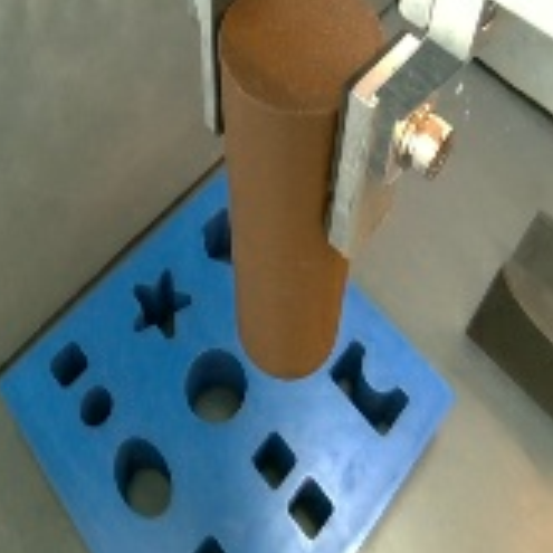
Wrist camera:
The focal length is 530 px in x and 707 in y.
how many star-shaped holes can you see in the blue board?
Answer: there is one star-shaped hole.
From this vantage point, how far off is the peg at column 283, row 186?
Answer: about 13.1 centimetres
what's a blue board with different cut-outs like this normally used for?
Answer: it's used for fitting pieces into the holes that match their shapes.
What's the distance to the blue block at column 219, row 437 from the camera position?
Answer: about 35.2 centimetres
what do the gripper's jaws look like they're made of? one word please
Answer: metal
